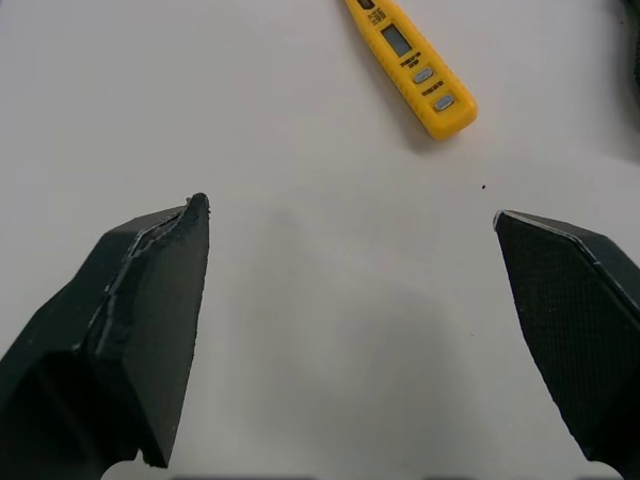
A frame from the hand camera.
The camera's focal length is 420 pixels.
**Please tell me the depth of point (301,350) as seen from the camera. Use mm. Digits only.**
119

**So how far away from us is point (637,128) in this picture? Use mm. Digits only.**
140

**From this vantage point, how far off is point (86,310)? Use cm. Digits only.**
5.7

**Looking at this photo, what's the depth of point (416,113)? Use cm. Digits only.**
15.4

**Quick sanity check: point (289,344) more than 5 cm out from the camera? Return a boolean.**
True

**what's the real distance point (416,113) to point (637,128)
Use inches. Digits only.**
3.0

